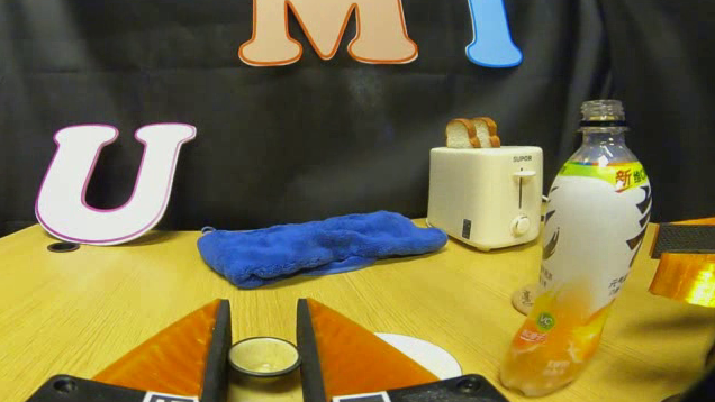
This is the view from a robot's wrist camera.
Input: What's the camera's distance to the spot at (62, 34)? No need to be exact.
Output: around 45cm
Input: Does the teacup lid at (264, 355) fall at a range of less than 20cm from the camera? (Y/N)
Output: Y
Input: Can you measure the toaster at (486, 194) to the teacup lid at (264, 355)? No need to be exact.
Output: around 43cm
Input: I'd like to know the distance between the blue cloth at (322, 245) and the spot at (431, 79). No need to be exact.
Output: around 44cm
